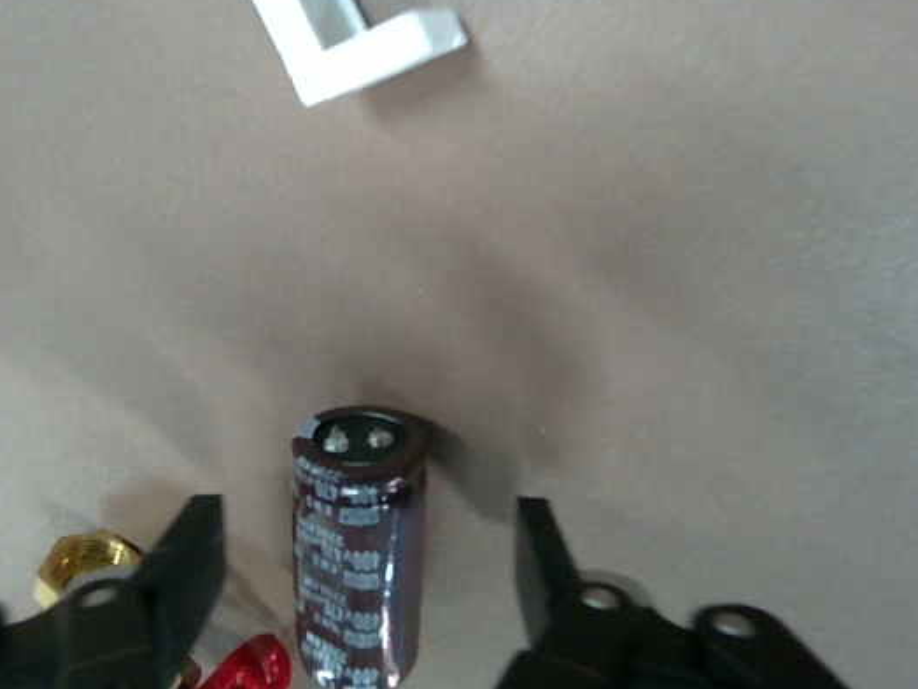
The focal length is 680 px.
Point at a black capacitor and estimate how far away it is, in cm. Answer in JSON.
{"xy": [360, 454], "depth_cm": 14.5}
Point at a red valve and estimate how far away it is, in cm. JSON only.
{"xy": [254, 677], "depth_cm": 16.9}
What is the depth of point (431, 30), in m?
0.12
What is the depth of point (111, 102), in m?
0.15
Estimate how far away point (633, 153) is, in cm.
13.1
